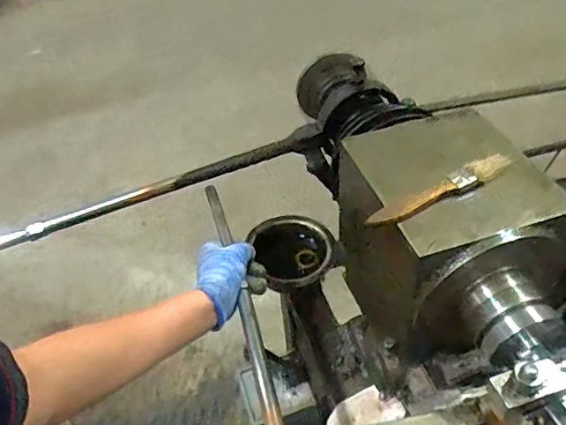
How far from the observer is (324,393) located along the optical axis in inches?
26.95

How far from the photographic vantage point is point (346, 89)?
2.092ft

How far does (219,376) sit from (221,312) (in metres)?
0.992

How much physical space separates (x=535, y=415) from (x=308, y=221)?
0.450 metres

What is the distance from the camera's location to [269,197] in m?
0.756

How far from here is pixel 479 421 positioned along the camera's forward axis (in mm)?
430

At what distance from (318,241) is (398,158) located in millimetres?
245

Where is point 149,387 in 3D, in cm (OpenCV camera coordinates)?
(-37.6, 49.3, 143.9)

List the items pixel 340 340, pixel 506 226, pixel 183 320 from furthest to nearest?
pixel 340 340 > pixel 183 320 > pixel 506 226

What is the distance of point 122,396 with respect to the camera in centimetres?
142.6

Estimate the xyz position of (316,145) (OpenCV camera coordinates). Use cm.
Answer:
(4.4, -8.9, 67.7)

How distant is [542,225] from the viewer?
1.425ft

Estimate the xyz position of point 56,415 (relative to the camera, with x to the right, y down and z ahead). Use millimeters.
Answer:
(-189, 169, 426)

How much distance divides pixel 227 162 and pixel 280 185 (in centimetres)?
10.3

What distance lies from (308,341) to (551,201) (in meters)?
0.392

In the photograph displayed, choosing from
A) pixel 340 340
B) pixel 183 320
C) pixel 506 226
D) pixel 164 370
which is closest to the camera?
pixel 506 226

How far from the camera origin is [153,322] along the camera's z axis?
1.660 ft

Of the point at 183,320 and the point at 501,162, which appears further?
the point at 183,320

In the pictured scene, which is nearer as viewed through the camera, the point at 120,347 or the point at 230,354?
the point at 120,347

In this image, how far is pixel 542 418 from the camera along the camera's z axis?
1.319 feet

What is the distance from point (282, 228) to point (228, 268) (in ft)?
0.750

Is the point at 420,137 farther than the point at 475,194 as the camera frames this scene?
Yes

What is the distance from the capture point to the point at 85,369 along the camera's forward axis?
0.443m
